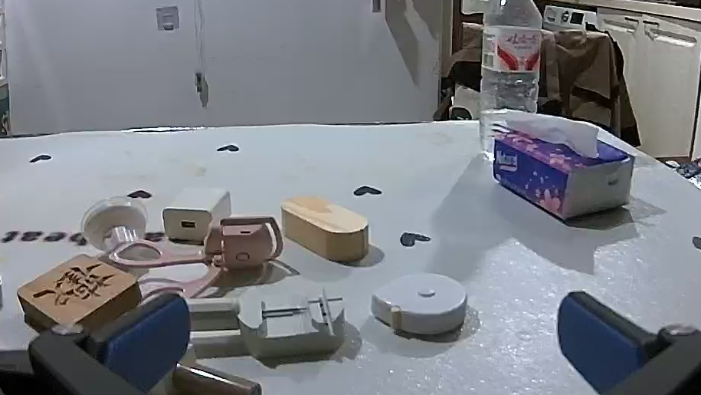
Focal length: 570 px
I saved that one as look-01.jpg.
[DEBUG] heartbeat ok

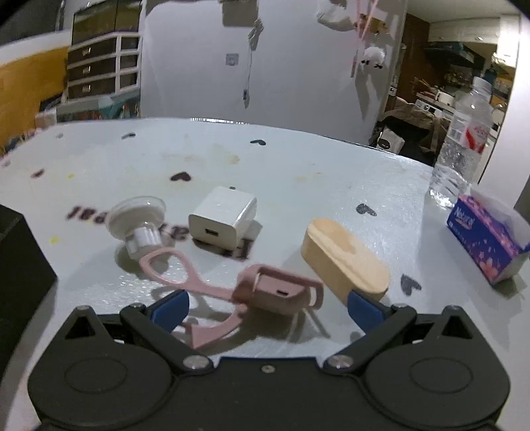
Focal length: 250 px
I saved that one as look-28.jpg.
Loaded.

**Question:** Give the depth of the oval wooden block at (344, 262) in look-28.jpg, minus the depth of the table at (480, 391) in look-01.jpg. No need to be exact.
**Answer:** -101 millimeters

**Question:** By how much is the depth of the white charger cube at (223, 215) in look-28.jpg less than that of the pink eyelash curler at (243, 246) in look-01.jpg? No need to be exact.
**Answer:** 192 millimeters

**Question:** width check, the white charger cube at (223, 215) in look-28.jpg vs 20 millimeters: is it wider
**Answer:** yes

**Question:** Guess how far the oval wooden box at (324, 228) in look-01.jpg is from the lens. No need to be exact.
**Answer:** approximately 422 millimeters

